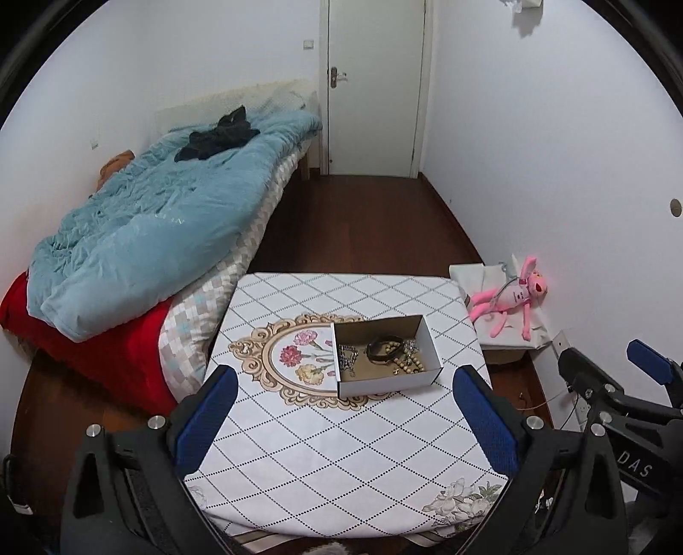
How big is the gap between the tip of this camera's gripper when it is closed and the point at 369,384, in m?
0.297

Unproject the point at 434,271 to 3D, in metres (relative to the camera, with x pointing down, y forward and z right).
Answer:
(-0.100, 1.350, 0.487)

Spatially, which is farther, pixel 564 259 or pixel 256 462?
pixel 564 259

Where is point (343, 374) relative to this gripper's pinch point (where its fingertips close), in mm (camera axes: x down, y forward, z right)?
(118, 332, 0)

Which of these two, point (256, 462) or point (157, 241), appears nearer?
point (256, 462)

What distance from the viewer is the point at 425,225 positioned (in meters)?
1.681

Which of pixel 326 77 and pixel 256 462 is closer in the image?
pixel 256 462

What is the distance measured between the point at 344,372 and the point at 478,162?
1372 millimetres

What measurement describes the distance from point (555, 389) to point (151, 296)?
49.43 inches

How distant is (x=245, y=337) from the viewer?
20.13 inches

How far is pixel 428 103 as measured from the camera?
175.3 centimetres

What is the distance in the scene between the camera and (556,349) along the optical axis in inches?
27.57

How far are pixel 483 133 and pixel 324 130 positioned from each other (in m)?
1.375

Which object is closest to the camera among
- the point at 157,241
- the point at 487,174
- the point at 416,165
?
the point at 157,241

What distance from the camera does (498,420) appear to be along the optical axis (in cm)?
6.8

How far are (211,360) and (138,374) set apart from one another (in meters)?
0.237

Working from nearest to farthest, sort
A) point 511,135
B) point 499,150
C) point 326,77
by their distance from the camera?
point 511,135 < point 499,150 < point 326,77

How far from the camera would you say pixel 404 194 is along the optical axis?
79.49 inches

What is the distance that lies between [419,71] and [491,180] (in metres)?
1.324

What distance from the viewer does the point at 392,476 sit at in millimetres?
330

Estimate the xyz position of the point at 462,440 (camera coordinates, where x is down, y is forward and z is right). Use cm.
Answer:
(25.9, 36.5, 20.5)

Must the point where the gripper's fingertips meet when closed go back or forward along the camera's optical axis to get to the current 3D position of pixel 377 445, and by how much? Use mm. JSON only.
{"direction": "forward", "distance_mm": 238}

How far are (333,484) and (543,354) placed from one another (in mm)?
907

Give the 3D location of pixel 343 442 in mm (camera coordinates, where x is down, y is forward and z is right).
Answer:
(245, 373, 0)

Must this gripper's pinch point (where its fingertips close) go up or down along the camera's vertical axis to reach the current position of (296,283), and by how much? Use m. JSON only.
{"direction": "up", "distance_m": 0.051}

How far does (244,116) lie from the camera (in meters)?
1.468

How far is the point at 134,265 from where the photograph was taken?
0.430 metres
